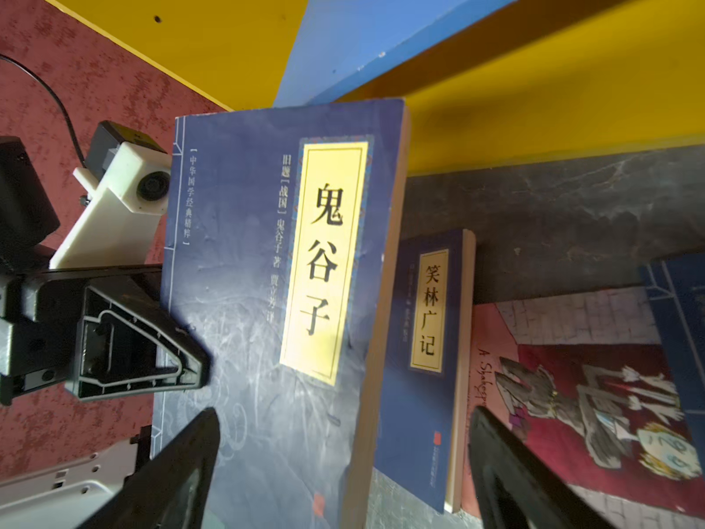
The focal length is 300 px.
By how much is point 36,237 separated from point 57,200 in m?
0.430

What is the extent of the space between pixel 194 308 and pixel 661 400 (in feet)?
0.788

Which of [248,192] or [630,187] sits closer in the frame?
[248,192]

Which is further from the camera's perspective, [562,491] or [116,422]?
[116,422]

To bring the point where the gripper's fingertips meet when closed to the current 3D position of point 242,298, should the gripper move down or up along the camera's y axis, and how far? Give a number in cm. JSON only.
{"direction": "up", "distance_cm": 3.3}

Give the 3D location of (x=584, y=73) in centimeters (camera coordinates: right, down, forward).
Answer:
(16.5, -12.8, 21.7)

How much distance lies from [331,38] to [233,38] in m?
0.138

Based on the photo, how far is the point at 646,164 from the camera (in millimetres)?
188

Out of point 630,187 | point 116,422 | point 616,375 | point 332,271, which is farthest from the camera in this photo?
point 116,422

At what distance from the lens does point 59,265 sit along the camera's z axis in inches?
6.37

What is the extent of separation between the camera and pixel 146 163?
15.6 centimetres

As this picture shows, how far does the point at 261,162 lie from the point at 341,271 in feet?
0.211

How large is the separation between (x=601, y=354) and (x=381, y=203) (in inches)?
6.30

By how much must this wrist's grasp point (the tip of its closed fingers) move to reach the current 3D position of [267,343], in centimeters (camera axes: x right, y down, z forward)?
(-3.4, -1.4, 4.1)

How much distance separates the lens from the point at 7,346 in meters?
0.140

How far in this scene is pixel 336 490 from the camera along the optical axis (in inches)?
4.61

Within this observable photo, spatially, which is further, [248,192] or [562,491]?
[248,192]

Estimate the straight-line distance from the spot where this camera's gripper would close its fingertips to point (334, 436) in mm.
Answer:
28

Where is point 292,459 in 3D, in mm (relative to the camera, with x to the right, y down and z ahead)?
(-26, 78, 128)

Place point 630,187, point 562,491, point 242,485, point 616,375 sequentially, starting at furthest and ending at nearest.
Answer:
1. point 630,187
2. point 616,375
3. point 242,485
4. point 562,491

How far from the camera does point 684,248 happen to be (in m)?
0.167

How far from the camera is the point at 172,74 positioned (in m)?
0.289

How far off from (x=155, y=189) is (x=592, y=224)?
27.6 centimetres

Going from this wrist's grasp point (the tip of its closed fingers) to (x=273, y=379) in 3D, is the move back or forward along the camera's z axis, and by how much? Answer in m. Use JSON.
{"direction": "forward", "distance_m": 0.039}

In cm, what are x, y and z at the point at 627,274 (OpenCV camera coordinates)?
(16.0, 0.5, 18.1)

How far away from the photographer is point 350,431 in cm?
11.6

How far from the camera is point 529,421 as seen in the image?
19.2 cm
